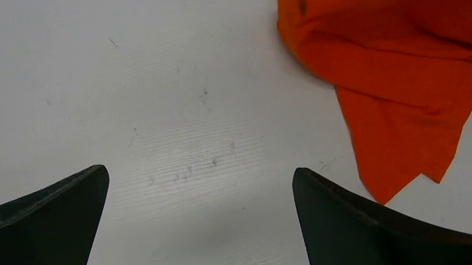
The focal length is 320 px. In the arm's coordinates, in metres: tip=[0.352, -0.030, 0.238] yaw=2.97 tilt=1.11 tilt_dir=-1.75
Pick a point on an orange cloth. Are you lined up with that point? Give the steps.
Orange cloth: pixel (383, 32)
Spot straight below the gripper: (204, 194)
Offset right in the picture ~ 0.216 m
Offset up in the picture ~ 0.191 m
Picture right, in the arm's axes = (cos(yaw), sin(yaw)) = (cos(2.97), sin(2.97)) = (-0.985, 0.171)
Picture up, in the arm's axes = (-sin(yaw), cos(yaw)) = (-0.171, -0.985)
Move = offset right * picture right + offset up * picture up = 0.216 * (-0.985, 0.171) + 0.191 * (-0.171, -0.985) = (-0.245, -0.151) m
Goal = tip + move = (0.352, -0.030) + (-0.245, -0.151) = (0.107, -0.181) m
Length of the move = sqrt((-0.245)**2 + (-0.151)**2) = 0.288 m
Lined up (within 0.02 m)? 0.288 >= 0.02, so no
